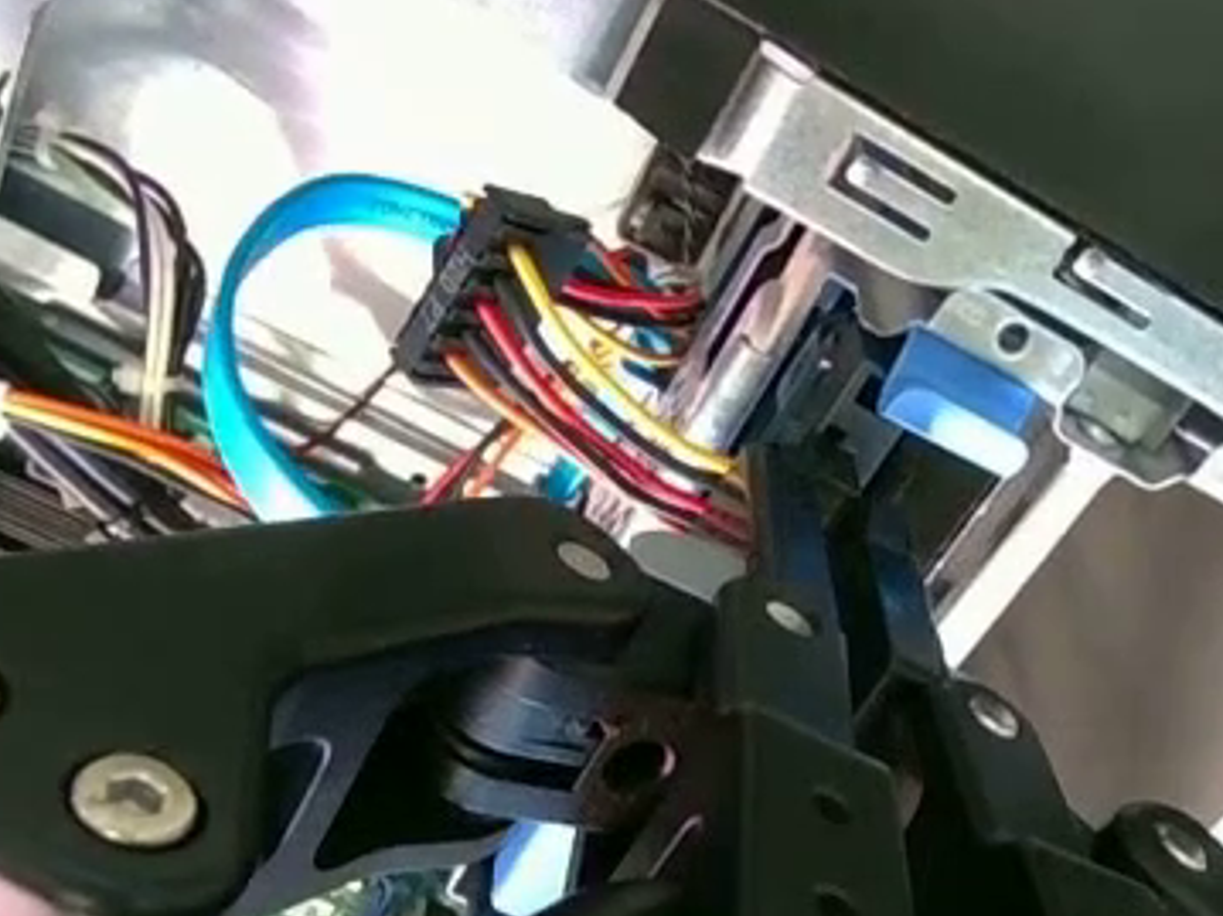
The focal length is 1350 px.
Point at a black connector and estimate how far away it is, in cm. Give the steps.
Pixel: (502, 223)
Edge pixels: (398, 364), (555, 207)
Size in the image = sqrt((555 - 398)**2 + (364 - 207)**2) = 222 px
True size ~ 2.6 cm
Depth = focal length * true size / size in the image = 1350 * 2.6 / 222 = 15.8 cm
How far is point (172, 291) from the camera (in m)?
0.245
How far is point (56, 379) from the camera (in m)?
0.222
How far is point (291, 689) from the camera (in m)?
0.084
